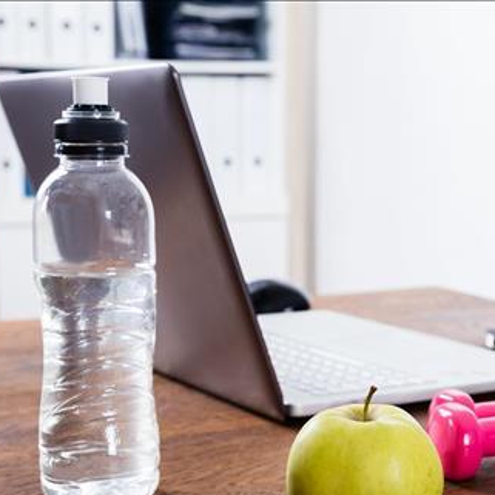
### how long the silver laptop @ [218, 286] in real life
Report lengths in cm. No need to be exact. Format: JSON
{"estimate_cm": 33}

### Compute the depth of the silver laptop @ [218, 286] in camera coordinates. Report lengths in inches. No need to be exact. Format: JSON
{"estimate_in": 42}

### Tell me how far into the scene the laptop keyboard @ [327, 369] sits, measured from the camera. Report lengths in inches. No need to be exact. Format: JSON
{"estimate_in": 47}

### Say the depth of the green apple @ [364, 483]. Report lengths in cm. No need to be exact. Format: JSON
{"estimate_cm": 85}

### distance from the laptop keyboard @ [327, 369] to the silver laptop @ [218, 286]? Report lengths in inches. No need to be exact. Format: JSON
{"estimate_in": 6}

